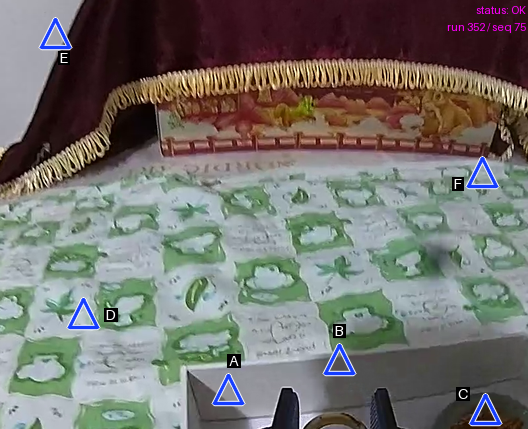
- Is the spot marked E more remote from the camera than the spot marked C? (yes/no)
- Yes
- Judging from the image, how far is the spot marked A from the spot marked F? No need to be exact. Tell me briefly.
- About 38 cm apart.
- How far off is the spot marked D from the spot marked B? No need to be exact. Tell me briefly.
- About 17 cm, straight-line.
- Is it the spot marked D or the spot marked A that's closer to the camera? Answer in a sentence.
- That would be the spot marked A.
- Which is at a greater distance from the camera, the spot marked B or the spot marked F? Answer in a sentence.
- The spot marked F is the more distant one.
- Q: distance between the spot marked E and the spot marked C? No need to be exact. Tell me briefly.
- ~72 cm
